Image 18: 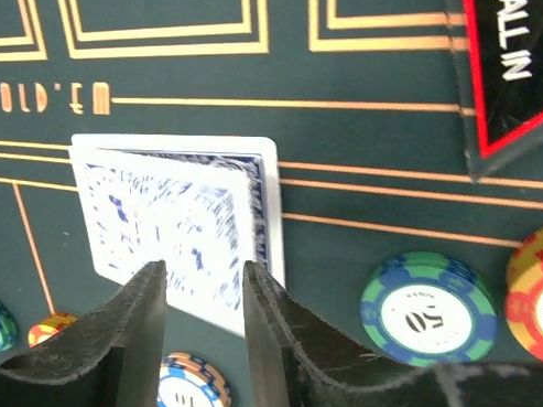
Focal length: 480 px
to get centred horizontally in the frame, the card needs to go right.
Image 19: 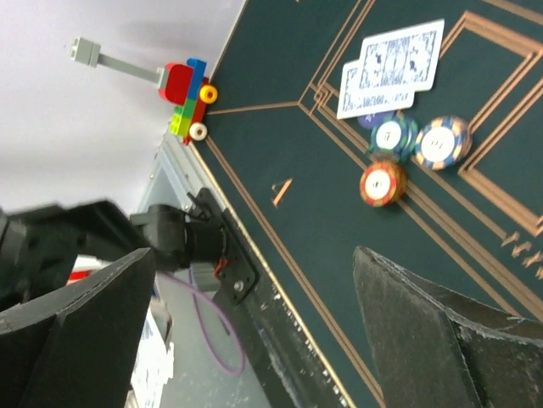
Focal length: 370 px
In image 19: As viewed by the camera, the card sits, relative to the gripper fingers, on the right.
